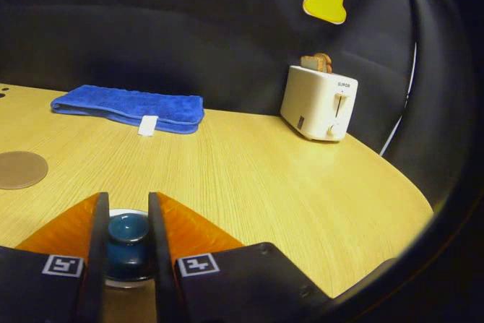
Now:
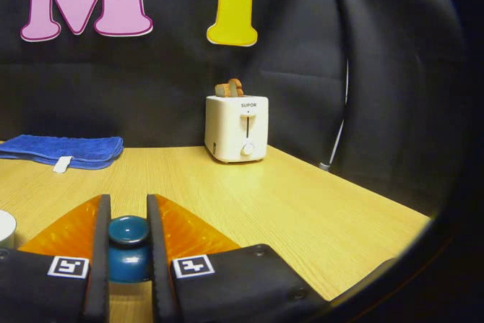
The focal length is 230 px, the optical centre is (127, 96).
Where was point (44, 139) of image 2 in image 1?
[114, 92]
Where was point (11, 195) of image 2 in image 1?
[100, 166]
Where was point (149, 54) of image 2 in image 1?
[243, 13]
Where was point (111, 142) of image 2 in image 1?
[193, 102]
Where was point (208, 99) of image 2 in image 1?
[294, 69]
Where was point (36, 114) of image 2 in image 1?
[108, 65]
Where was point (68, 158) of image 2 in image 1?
[153, 118]
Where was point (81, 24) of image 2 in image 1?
out of view
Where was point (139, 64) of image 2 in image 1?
[233, 22]
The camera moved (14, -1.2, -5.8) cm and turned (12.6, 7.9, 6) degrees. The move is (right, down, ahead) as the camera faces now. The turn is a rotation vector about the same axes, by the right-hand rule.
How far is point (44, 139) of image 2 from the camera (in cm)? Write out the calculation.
Match in image 1: (114, 92)
Lens distortion: too large to triangulate
Estimated depth ≈ 67.4 cm
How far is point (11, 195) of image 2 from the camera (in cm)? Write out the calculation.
Match in image 1: (100, 166)
Lens distortion: too large to triangulate
Estimated depth ≈ 33.7 cm
